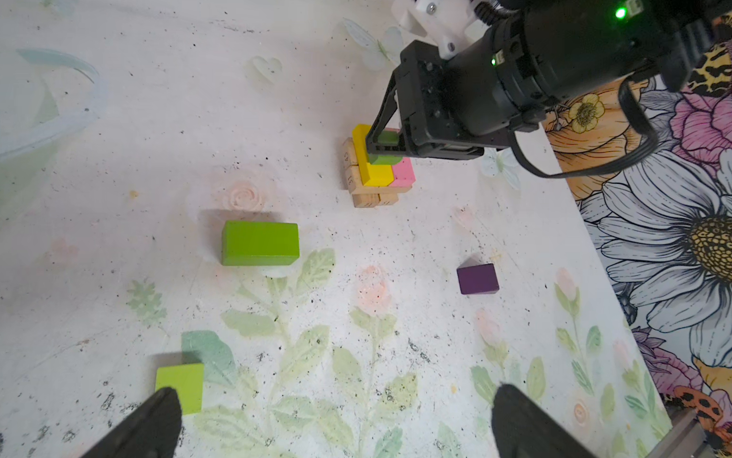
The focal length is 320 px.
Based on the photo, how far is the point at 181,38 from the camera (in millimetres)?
311

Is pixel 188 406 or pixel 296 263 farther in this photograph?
pixel 296 263

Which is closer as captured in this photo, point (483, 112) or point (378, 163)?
point (483, 112)

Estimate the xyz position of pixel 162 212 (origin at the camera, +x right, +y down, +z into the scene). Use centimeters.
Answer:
(-17.0, -1.3, 25.5)

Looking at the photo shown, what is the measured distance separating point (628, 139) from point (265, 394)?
684mm

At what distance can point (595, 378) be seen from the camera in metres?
0.47

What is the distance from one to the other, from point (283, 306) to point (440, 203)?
240 millimetres

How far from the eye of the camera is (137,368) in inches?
8.53

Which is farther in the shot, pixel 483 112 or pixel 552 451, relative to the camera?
pixel 483 112

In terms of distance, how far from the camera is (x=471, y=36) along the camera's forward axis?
250 millimetres

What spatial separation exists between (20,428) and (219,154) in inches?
8.81

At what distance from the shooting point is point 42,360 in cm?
19.3

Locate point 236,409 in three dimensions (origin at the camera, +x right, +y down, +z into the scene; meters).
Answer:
(-0.100, 0.129, 0.241)

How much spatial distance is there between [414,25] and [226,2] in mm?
235

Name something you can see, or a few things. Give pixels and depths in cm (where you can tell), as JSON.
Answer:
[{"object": "table", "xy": [39, 295], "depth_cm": 20.1}, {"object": "wood block tower", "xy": [375, 173], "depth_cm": 32.6}, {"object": "light green cube", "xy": [182, 387]}]

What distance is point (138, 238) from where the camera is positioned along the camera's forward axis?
0.24 metres

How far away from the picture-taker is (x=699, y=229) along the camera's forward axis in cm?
53.7

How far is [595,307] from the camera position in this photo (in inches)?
20.56
